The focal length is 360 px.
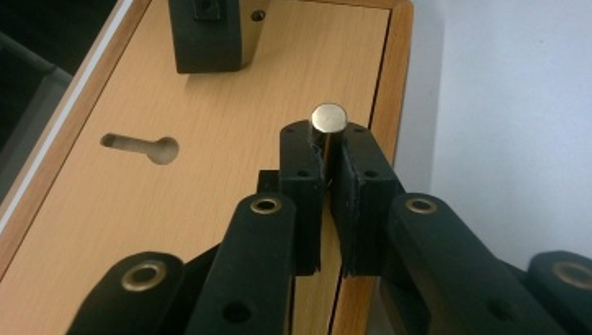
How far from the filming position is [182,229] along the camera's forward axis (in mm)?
103

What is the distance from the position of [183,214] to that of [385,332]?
6.6 cm

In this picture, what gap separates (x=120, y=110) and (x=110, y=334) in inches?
3.85

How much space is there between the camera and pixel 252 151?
0.377 ft

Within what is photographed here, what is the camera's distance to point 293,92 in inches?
5.09

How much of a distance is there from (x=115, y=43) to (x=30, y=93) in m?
1.684

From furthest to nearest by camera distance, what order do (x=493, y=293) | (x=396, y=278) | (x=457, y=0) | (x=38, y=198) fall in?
(x=457, y=0)
(x=38, y=198)
(x=396, y=278)
(x=493, y=293)

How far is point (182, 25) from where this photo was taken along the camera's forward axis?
109 mm

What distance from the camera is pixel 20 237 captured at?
10.4 centimetres

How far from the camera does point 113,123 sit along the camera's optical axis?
0.407 ft

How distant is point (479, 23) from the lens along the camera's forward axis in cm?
13.9

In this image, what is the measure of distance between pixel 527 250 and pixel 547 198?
16 millimetres

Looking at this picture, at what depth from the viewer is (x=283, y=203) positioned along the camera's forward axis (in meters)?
0.074

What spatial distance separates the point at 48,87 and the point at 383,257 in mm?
1792

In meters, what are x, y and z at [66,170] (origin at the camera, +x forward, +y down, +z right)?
(0.114, 0.001, -0.074)

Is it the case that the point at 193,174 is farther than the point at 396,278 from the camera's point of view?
Yes

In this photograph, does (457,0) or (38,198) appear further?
(457,0)

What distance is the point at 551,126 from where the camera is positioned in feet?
0.352

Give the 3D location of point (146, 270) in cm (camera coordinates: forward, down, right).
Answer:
(6.1, 1.8, -2.6)

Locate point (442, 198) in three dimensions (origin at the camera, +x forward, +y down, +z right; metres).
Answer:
(0.115, 0.010, 0.048)

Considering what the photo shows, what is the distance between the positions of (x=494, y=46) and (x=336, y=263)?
101mm

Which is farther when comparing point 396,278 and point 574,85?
point 574,85

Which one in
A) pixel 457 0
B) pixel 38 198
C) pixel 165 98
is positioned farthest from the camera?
pixel 457 0
